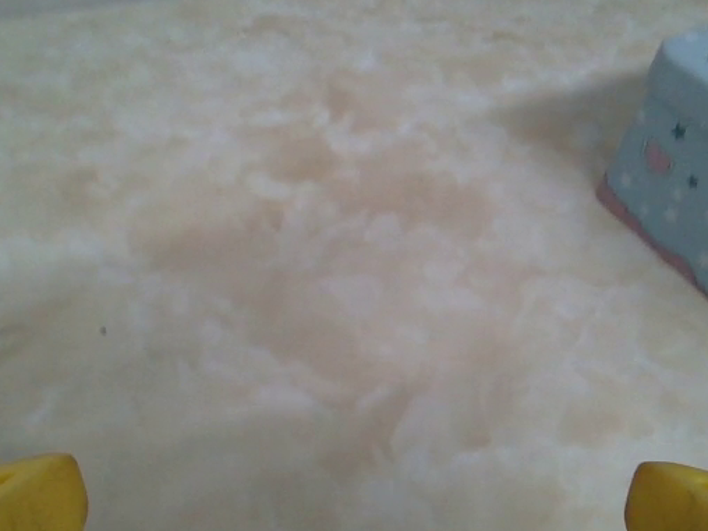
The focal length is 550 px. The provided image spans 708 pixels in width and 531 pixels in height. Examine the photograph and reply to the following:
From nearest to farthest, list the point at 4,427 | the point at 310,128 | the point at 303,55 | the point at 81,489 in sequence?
the point at 81,489
the point at 4,427
the point at 310,128
the point at 303,55

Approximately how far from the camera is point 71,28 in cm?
36.6

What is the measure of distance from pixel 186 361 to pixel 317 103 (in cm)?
17.3

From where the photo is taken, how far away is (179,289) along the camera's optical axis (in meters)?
0.228

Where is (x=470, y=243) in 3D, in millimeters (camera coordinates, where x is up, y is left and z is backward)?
(10, -52, -248)

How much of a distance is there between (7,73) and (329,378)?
0.939 feet

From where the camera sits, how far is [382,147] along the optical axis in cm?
29.1

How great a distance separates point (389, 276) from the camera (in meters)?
0.235

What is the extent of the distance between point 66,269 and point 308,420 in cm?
12.7

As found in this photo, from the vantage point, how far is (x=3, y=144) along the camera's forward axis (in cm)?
28.8

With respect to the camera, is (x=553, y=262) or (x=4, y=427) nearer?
(x=4, y=427)

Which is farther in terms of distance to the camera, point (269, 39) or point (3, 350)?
point (269, 39)

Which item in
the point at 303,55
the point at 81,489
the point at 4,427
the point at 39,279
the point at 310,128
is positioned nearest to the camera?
the point at 81,489

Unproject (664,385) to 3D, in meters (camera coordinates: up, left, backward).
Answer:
(-0.045, -0.116, -0.203)

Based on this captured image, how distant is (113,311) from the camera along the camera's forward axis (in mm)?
220

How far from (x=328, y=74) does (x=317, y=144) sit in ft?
0.218

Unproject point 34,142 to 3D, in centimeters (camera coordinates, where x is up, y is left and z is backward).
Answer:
(6.5, 16.9, -28.9)

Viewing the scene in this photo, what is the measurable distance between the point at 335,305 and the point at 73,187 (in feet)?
0.483

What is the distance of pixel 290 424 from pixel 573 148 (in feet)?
0.688

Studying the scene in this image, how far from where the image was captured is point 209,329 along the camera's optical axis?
0.707 ft

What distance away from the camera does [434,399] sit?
19.8 cm

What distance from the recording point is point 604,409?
0.196 meters

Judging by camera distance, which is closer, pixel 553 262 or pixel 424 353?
pixel 424 353
